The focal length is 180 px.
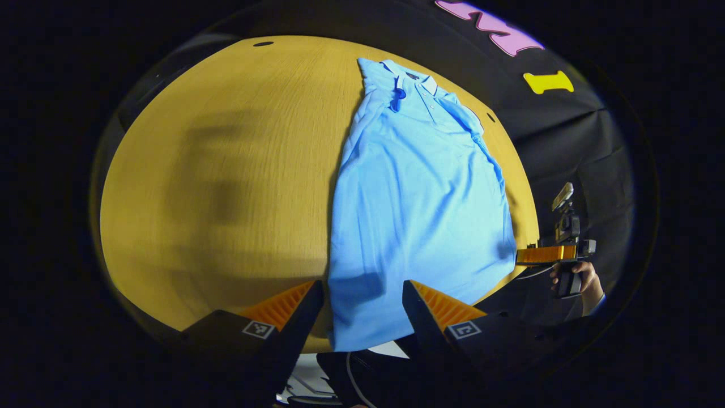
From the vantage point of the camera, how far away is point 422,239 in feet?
0.610

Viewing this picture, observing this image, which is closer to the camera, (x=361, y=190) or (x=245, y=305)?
(x=245, y=305)

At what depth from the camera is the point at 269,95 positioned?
0.514ft

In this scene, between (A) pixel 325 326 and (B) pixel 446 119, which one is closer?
(A) pixel 325 326

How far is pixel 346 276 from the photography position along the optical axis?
0.143 meters

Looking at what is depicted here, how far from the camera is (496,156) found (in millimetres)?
390

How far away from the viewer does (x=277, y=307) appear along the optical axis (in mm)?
86

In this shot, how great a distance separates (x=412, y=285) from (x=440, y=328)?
0.060 metres

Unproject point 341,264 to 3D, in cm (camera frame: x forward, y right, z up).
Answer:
(14.4, -2.1, -5.3)

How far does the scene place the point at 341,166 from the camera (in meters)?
0.167

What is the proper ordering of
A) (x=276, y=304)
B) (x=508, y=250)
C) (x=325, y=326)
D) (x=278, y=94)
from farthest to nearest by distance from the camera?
(x=508, y=250) → (x=278, y=94) → (x=325, y=326) → (x=276, y=304)

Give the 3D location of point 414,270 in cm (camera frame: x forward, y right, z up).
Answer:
(17.2, 4.8, -7.2)

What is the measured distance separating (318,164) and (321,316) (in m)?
0.157

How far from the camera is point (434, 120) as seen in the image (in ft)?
0.921

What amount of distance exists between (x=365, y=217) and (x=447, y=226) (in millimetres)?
110

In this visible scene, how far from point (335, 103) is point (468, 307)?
10.51 inches

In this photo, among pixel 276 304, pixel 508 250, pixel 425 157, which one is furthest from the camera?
pixel 508 250

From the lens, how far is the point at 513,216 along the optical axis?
34.6 centimetres

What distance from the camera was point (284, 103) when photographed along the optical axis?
163 mm

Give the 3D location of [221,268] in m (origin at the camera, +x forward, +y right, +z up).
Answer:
(0.101, -0.114, -0.054)

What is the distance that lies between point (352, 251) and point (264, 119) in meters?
0.173

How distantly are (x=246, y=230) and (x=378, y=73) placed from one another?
1.226ft
